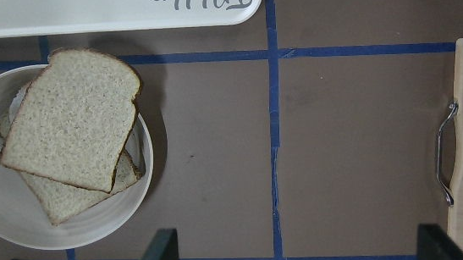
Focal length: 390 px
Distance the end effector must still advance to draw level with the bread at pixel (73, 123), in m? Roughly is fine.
0.23 m from the fingertips.
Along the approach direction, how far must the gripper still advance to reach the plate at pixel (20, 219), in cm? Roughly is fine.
Approx. 28 cm.
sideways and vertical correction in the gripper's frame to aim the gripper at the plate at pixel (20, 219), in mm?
You'd move 294 mm to the left and 113 mm down.
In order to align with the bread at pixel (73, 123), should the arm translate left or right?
Left, that's it.
